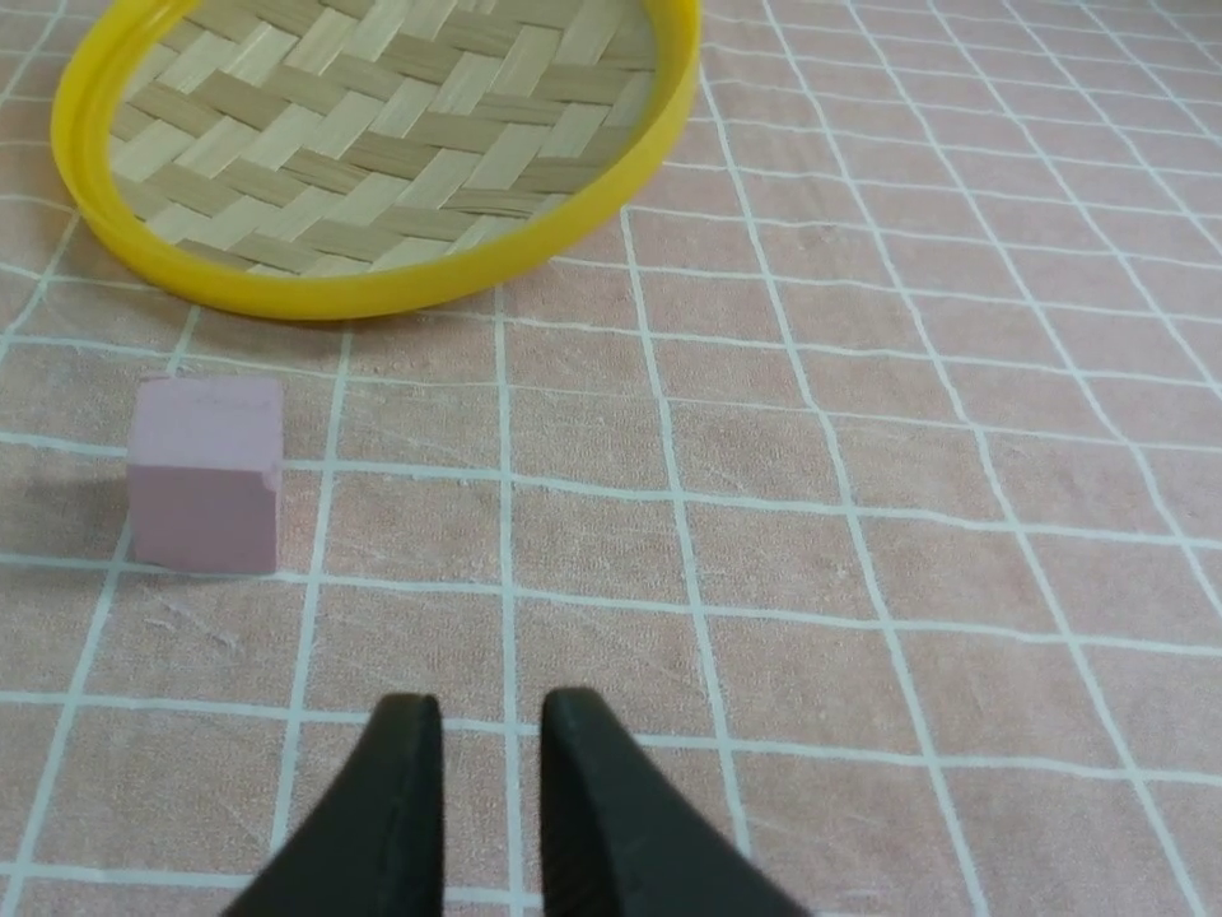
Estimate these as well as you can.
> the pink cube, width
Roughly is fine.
34 millimeters
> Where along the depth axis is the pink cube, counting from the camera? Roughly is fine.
267 millimeters
